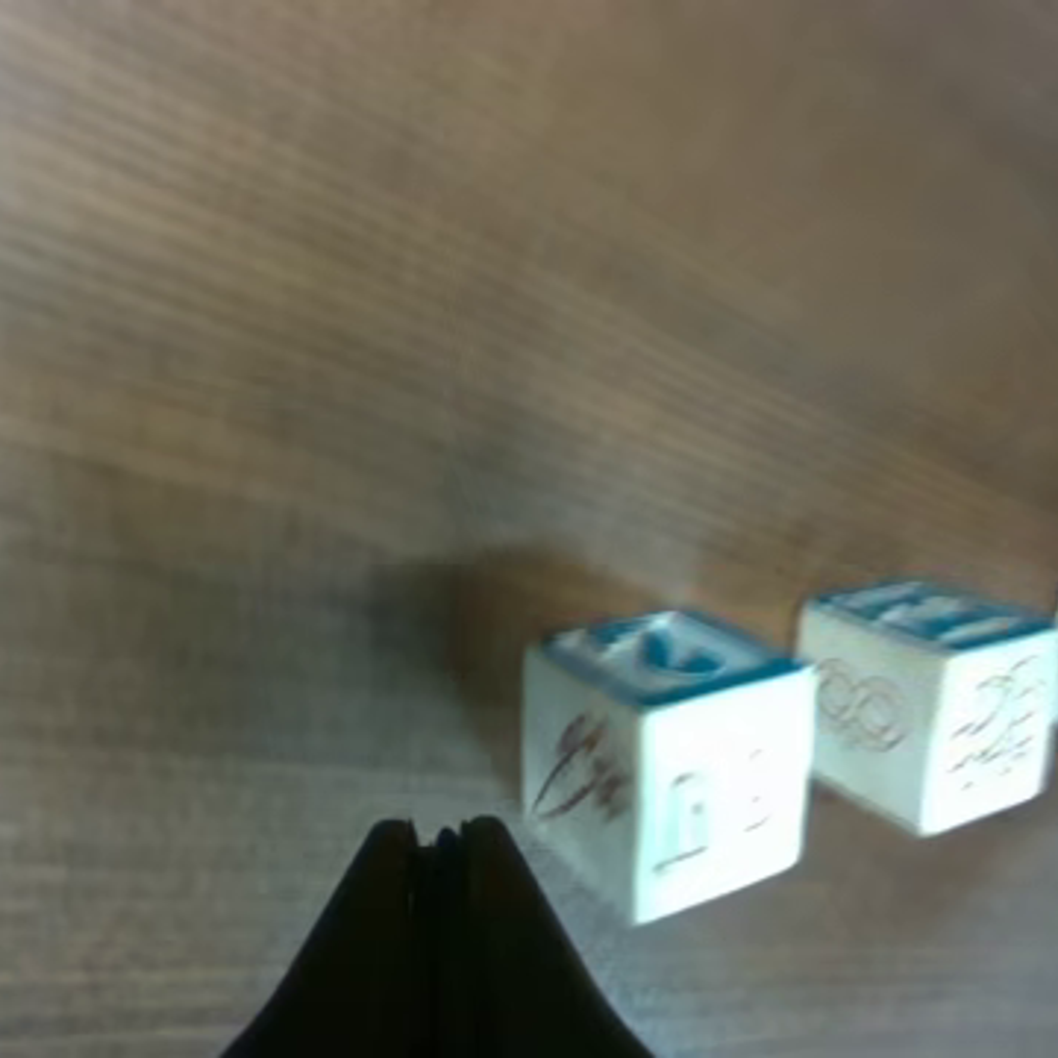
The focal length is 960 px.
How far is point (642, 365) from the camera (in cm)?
14.0
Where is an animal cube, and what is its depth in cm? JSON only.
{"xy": [668, 715], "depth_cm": 11.6}
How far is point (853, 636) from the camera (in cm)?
15.4
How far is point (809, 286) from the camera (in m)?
0.15
